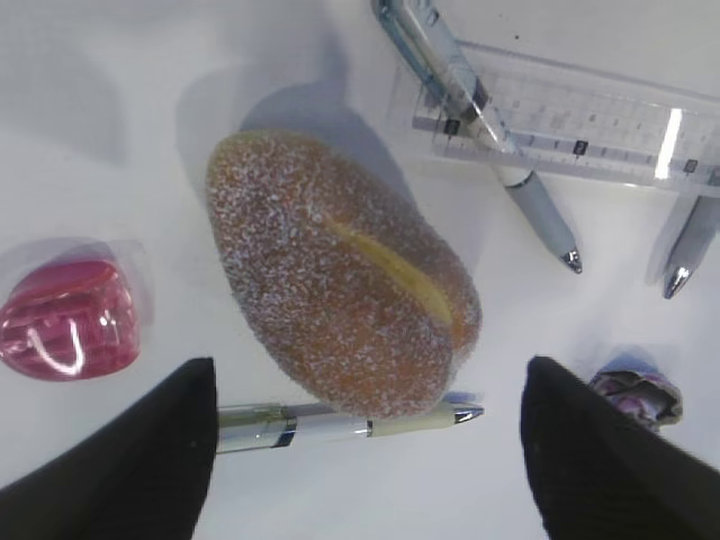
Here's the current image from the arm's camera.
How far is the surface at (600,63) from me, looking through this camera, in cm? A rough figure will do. 19cm
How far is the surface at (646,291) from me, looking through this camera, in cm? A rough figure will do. 25cm
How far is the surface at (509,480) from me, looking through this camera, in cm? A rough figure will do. 29cm
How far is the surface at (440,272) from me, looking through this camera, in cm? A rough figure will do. 15cm
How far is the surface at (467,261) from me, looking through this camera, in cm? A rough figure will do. 22cm
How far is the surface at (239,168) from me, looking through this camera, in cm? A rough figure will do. 15cm
